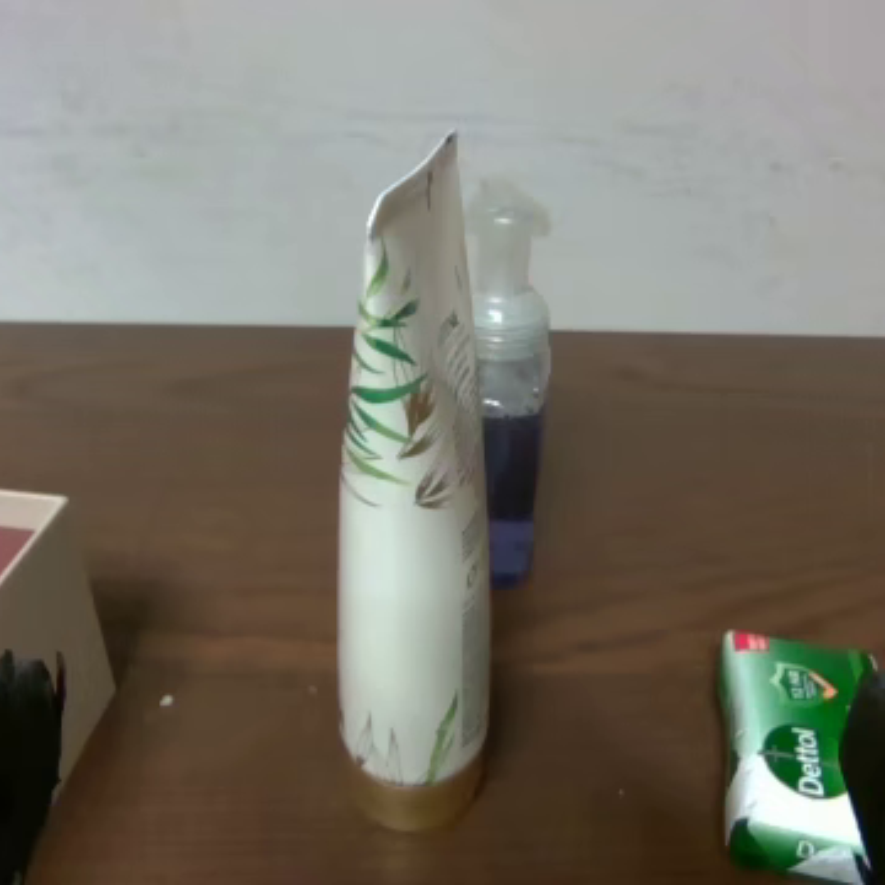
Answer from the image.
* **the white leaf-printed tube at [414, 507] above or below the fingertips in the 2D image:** Above.
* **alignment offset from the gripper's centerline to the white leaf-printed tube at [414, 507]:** 1 cm to the left, 3 cm down.
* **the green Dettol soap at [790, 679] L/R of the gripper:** Right.
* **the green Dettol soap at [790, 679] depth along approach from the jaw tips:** 16 cm.
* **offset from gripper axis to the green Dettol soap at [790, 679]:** 12 cm to the right, 13 cm down.
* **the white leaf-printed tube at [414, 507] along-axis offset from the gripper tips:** 10 cm.
